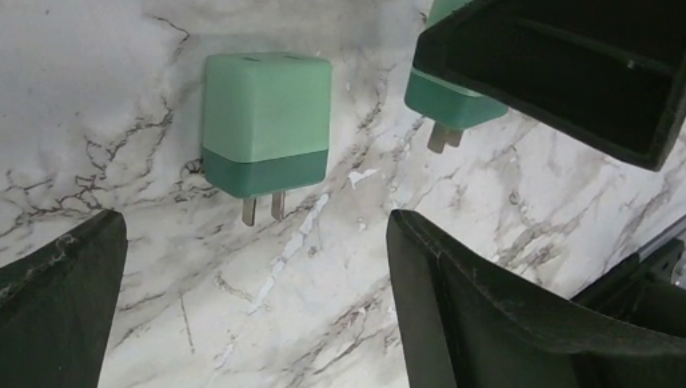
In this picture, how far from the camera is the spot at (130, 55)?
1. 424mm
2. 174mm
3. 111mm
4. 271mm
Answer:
2.
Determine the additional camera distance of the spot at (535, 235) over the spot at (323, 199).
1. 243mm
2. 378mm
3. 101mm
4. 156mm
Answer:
4.
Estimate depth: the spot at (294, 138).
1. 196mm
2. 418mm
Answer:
1.
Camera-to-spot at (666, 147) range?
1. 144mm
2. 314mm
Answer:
1.
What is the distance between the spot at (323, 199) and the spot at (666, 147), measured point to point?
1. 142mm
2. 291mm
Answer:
1.
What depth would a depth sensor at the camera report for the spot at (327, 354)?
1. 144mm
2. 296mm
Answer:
2.
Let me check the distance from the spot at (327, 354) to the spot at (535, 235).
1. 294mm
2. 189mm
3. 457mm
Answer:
2.
